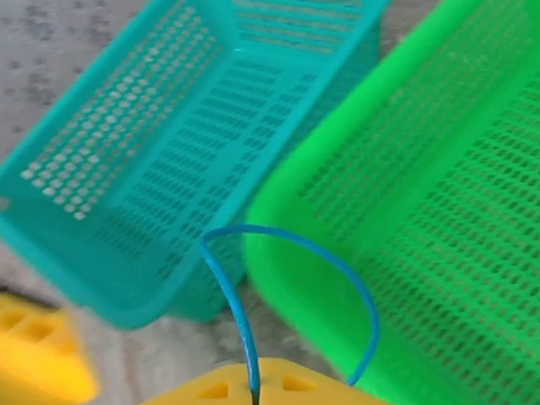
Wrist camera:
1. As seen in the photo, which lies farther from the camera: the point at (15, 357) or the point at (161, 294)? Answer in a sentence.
Between the point at (15, 357) and the point at (161, 294), the one lying at greater depth is the point at (161, 294).
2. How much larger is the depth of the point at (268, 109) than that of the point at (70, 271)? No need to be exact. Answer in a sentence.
The additional distance from the camera to the point at (268, 109), beyond the point at (70, 271), is 16 cm.
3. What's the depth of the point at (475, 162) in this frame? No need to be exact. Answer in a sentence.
In camera coordinates, the point at (475, 162) has a depth of 40 cm.
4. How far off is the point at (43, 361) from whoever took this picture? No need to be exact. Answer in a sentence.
The point at (43, 361) lies at roughly 19 cm from the camera.
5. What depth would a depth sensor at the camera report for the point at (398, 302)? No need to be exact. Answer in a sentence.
The estimated depth of the point at (398, 302) from the camera is 37 cm.
